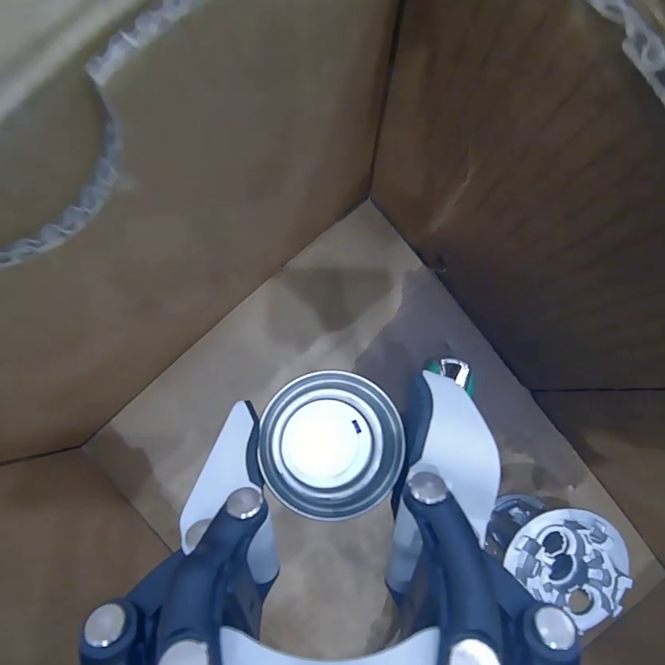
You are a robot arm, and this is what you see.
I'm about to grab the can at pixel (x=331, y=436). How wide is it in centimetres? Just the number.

3.9

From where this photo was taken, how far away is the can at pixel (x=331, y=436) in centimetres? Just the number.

10.3

